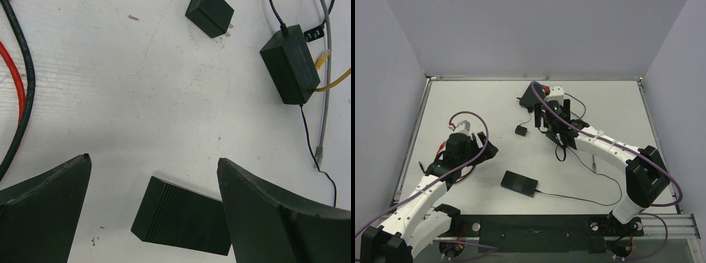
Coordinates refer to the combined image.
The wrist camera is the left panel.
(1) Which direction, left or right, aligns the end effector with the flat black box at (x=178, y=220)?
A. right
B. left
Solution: A
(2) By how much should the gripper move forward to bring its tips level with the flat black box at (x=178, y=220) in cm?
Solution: 1.4 centimetres
